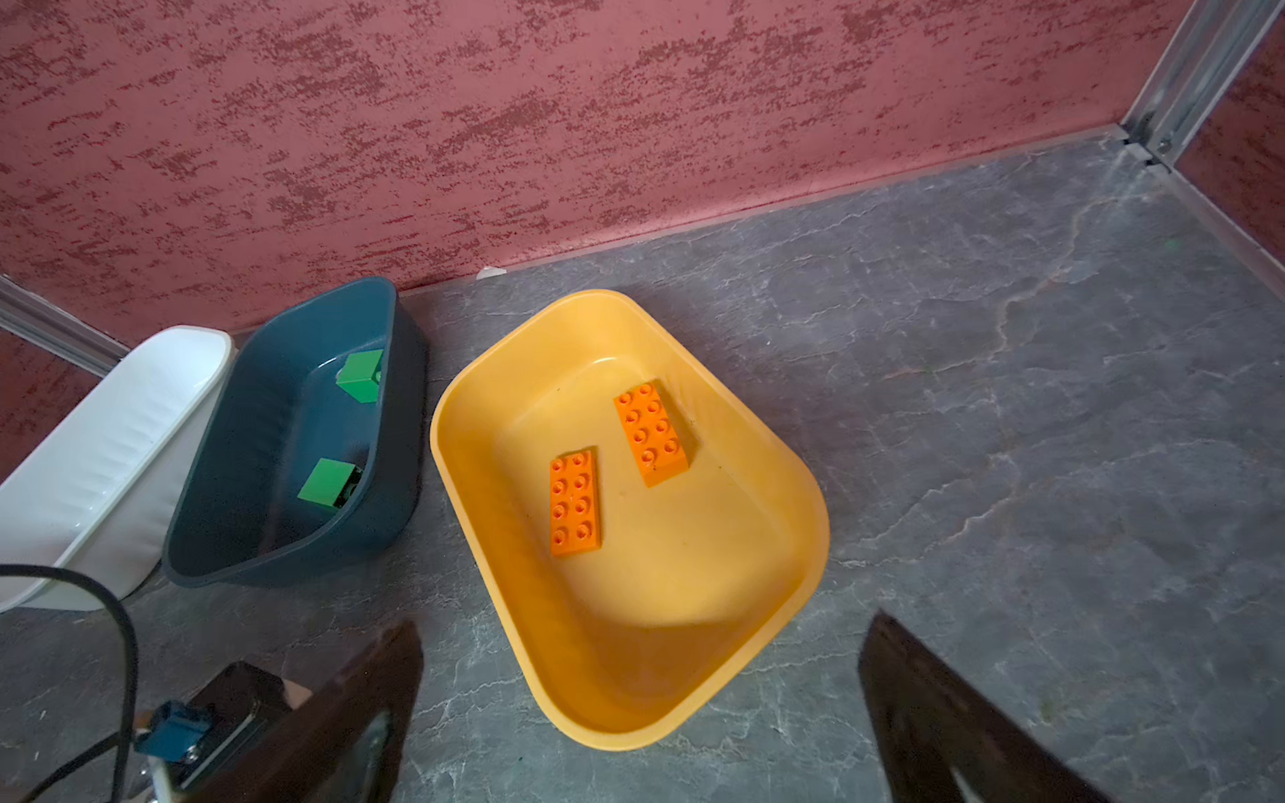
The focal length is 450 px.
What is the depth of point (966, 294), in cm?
32.4
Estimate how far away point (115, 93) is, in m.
0.369
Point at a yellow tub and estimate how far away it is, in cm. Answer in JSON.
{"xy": [446, 429], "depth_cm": 30.8}
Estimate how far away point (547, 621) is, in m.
0.251
